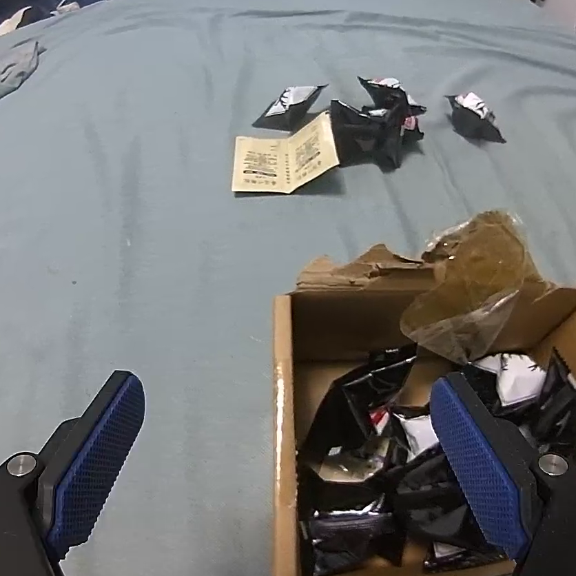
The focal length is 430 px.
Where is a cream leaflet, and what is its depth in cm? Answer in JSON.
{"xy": [286, 163], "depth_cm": 35.2}
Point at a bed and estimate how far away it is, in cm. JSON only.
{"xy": [87, 218], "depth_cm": 32.2}
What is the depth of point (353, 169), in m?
0.349
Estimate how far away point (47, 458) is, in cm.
7.1
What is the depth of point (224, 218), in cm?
31.8
